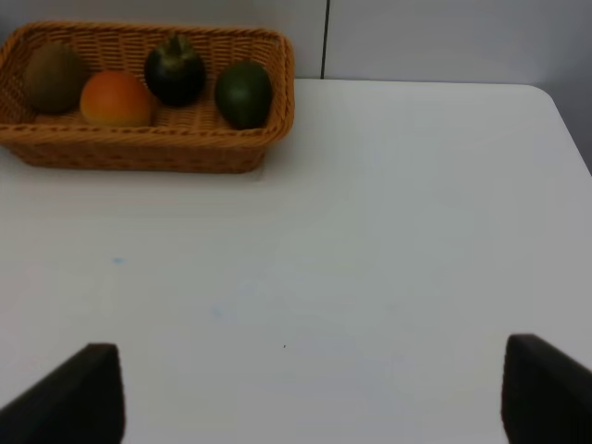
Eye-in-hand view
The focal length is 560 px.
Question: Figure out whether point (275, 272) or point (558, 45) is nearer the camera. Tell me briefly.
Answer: In the comparison between point (558, 45) and point (275, 272), the closer to the camera is point (275, 272).

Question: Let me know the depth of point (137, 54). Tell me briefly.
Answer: The camera is separated from point (137, 54) by 613 millimetres.

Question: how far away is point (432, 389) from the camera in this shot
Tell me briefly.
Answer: Measured from the camera, point (432, 389) is 407 millimetres away.

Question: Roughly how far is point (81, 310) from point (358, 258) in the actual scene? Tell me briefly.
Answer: Going straight from point (81, 310) to point (358, 258) covers 233 millimetres.

